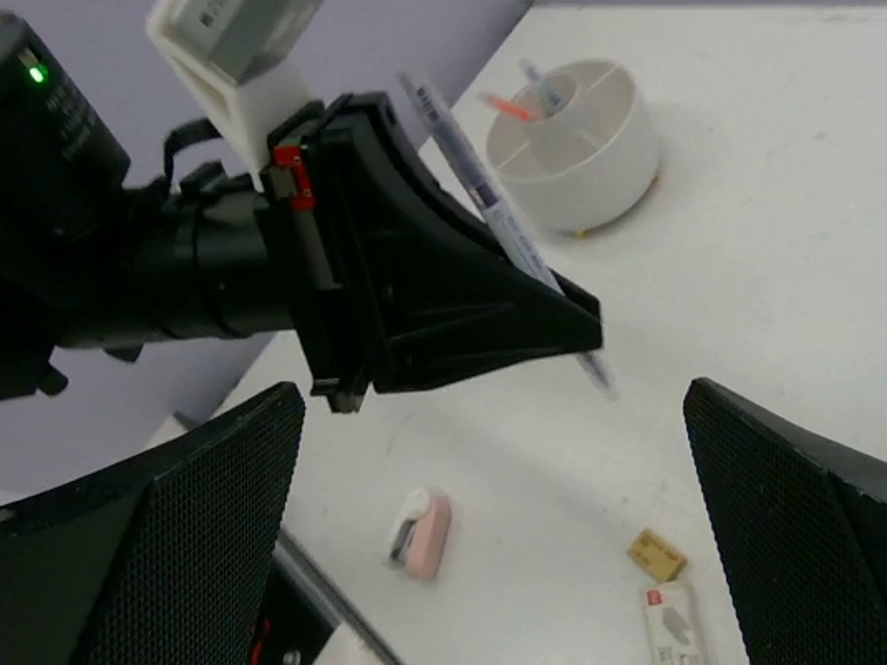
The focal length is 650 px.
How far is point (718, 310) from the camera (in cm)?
51.1
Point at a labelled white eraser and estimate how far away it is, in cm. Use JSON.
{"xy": [678, 660], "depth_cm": 38.1}
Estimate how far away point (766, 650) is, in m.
0.11
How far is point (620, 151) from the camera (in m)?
0.54
